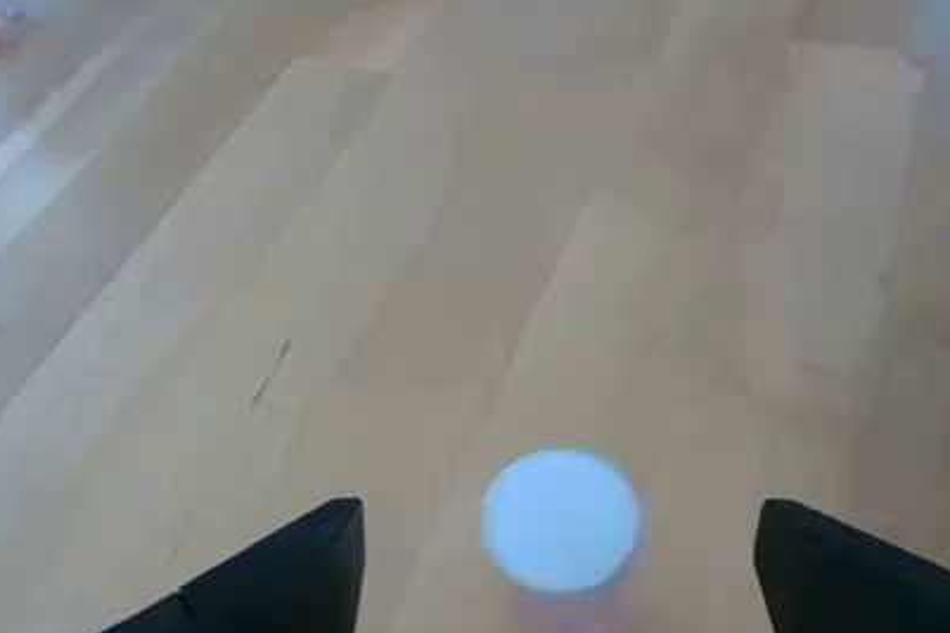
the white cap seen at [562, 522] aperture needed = 3cm
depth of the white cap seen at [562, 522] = 13cm
